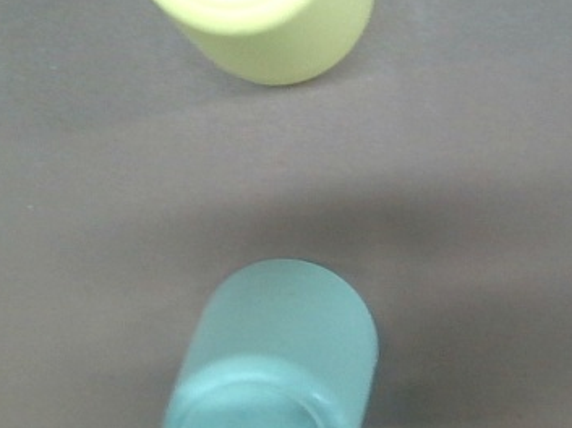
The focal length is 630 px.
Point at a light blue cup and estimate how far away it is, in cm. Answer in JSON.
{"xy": [264, 417], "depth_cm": 18.0}
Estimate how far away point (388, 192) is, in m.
0.251
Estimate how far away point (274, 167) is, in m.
0.250
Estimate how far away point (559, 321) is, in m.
0.259
